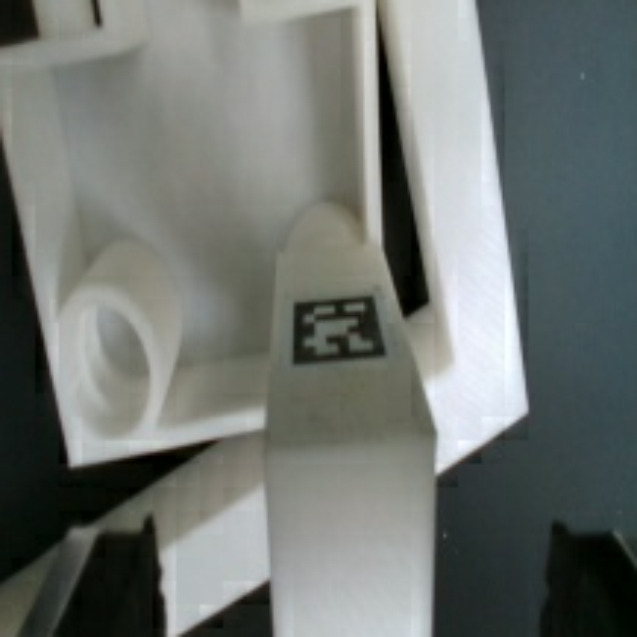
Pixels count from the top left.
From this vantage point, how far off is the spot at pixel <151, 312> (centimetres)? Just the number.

14.4

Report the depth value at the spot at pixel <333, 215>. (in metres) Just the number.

0.157

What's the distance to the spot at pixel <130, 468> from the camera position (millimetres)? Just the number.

182

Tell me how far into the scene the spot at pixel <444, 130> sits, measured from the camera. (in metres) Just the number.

0.129

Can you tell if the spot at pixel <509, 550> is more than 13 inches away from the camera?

no

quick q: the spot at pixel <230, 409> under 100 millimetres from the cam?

no

